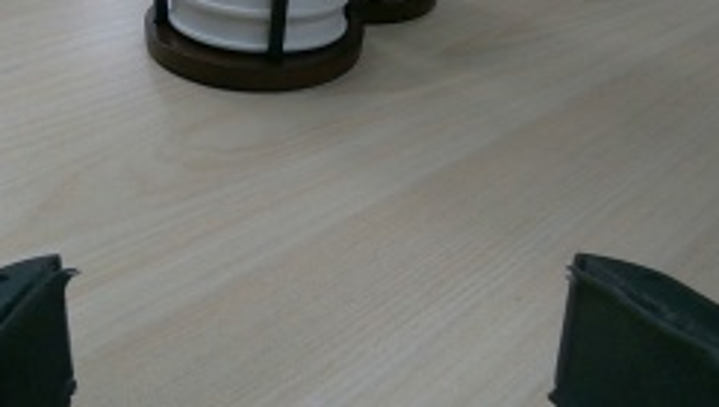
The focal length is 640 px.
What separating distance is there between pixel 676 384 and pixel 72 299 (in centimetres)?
15.1

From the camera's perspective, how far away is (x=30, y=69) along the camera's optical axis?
0.901ft

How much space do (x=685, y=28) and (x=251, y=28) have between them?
0.28 m

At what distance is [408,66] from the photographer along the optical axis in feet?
1.07

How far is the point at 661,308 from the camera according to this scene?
82 mm

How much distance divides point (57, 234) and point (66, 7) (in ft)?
0.64

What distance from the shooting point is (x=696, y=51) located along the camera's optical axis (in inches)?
15.17

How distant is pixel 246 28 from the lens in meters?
0.28

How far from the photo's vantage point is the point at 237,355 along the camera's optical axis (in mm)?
167

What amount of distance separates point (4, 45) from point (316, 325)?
22.2 cm

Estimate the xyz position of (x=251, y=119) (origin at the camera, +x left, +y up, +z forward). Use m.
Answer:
(0.045, 0.035, 0.265)

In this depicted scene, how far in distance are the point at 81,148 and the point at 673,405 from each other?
0.21 metres

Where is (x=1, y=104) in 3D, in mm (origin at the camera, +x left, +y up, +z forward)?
(147, 41, 248)

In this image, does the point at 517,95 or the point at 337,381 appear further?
the point at 517,95

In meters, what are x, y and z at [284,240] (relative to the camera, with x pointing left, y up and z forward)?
(0.025, -0.012, 0.208)

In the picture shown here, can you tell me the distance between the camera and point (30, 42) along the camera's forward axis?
0.29 m

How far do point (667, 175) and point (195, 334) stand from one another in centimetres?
20.3

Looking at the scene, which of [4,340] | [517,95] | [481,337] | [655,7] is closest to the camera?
[4,340]

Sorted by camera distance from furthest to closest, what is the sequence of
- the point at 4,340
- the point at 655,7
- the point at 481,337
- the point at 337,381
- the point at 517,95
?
the point at 655,7 → the point at 517,95 → the point at 481,337 → the point at 337,381 → the point at 4,340

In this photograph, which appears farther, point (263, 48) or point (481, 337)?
point (263, 48)

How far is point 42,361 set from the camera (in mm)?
80

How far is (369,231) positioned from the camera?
0.22 m

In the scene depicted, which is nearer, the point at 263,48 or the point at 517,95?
the point at 263,48
